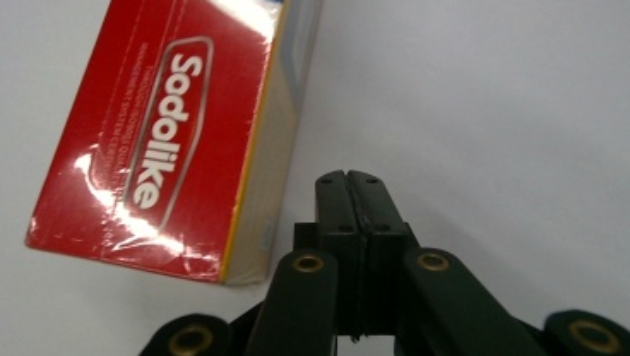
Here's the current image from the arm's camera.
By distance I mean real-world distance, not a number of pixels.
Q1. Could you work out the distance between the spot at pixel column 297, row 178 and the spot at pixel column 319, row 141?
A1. 0.019 m

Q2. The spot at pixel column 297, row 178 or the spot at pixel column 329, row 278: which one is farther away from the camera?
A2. the spot at pixel column 297, row 178

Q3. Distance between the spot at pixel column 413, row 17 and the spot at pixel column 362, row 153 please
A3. 0.069 m

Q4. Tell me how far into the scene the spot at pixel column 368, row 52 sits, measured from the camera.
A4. 0.168 m

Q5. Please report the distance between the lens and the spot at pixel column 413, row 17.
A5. 0.171 m

